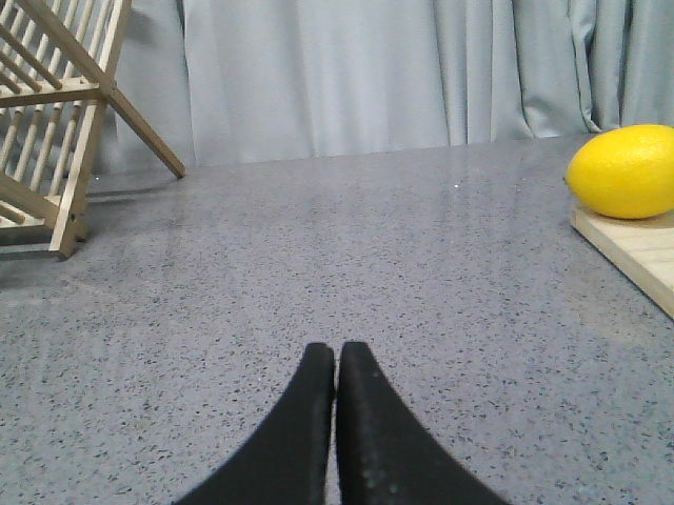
What lateral offset do the fingertips have to make up to be aligned with the lemon? -> Estimate: 19.5 cm right.
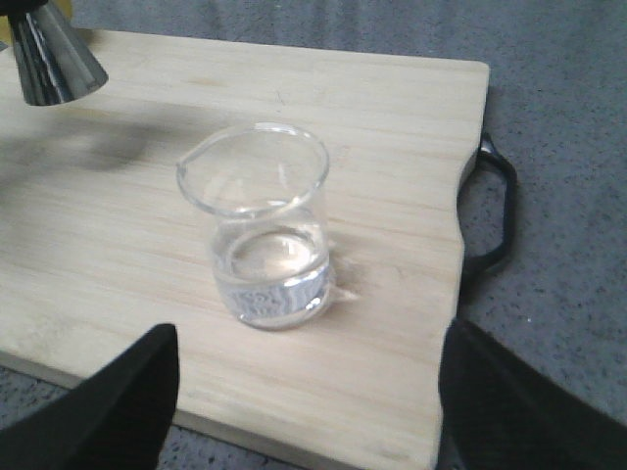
What lateral offset do the fingertips have to make up to be aligned with the black handle at pixel (475, 264)? -> Estimate: 6.7 cm right.
